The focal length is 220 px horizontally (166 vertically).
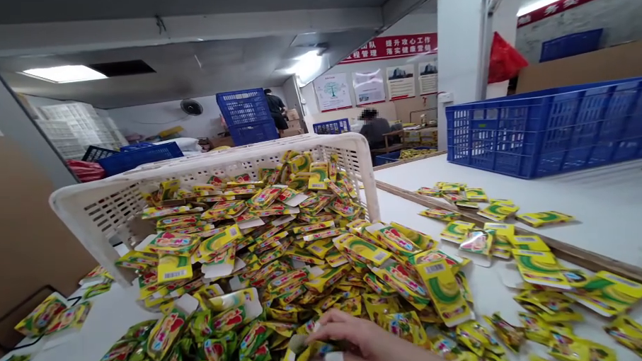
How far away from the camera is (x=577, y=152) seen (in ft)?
3.31

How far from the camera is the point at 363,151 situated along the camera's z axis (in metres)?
0.52

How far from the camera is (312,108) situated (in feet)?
16.73

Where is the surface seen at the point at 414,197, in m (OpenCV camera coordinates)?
(0.360, 0.084, 0.895)

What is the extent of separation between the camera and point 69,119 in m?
3.39

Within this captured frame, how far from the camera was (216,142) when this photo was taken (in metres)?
5.75

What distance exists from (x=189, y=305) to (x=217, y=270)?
0.11 meters

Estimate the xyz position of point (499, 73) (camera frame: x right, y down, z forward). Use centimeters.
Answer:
(121.3, -97.2, 158.7)

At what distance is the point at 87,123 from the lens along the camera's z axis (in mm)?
3519

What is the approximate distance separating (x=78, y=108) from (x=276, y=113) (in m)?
3.29

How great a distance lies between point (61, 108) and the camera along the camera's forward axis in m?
3.30

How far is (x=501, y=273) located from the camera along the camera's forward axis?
0.50 meters

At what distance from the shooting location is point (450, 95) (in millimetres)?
1802

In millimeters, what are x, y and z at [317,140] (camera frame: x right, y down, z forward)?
(-9, -114, 470)

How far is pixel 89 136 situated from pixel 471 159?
5303 mm
